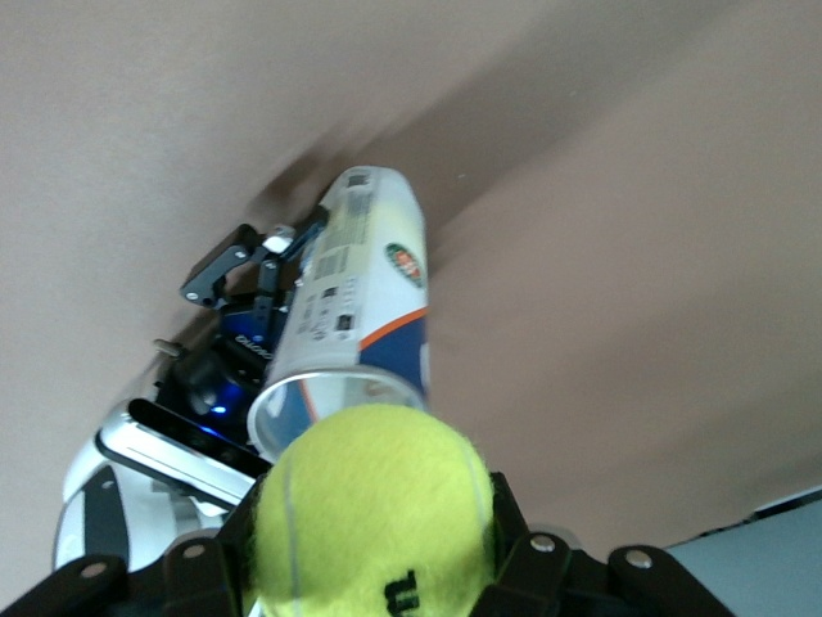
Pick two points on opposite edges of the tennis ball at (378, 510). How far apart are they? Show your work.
Physical size ≈ 6.1 cm
Edge pixels: (256, 510), (492, 510)
Size in the image = 492 - 256 = 236 px
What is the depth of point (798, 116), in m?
0.334
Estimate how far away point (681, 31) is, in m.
0.299
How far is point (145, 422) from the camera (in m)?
0.287
